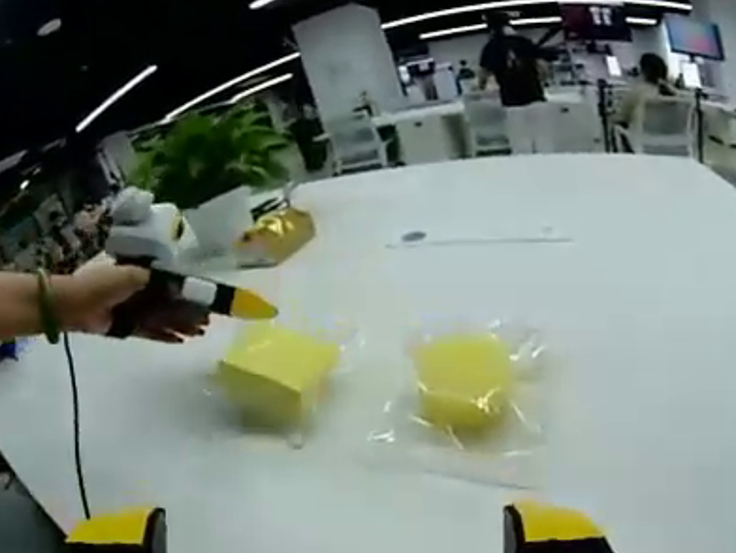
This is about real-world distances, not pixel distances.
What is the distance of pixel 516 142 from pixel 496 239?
8.218ft

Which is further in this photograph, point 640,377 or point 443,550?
point 640,377

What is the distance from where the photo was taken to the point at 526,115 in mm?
2545

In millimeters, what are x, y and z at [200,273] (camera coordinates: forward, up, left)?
(788, 13, 351)

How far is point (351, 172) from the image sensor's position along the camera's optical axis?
3623 millimetres

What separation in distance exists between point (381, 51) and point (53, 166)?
15.832ft

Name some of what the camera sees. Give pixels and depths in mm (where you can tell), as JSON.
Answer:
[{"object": "rounder block", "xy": [464, 380], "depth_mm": 273}, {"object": "green plant", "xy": [191, 157], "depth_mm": 738}, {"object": "big white table", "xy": [708, 382]}, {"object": "square block", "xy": [275, 373], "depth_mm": 320}]

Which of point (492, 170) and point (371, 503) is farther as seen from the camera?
point (492, 170)

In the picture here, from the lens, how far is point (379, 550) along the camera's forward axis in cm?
20.0

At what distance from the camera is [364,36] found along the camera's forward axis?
4.726 metres

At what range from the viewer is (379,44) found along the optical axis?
4785 mm

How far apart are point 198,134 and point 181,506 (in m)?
0.716

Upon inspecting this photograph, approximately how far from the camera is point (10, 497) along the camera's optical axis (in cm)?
24.8

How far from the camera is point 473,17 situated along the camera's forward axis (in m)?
4.691

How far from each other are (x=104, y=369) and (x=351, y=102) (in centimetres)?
515.4

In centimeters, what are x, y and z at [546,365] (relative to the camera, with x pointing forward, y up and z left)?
(31.1, -7.1, -15.5)

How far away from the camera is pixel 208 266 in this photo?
814 millimetres

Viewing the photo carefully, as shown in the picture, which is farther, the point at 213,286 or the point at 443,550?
the point at 213,286
